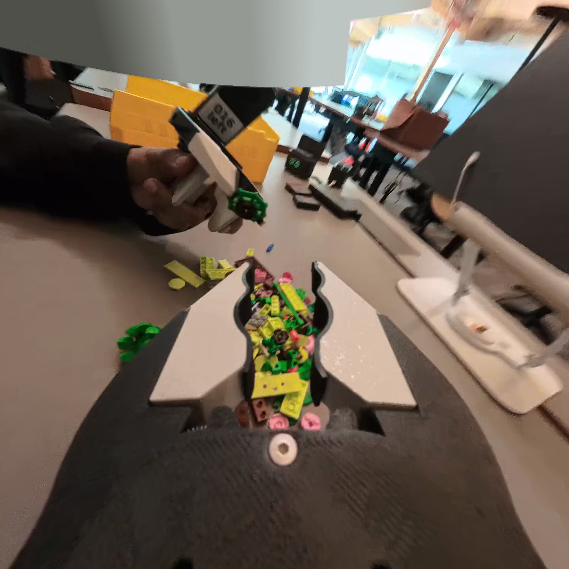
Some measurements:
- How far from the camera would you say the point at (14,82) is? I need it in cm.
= 73.0
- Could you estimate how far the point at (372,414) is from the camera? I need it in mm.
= 62
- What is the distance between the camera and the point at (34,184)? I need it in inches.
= 9.8
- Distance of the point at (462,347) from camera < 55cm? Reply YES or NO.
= YES
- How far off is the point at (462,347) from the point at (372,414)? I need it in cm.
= 36.1
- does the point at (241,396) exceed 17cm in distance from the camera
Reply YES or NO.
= NO
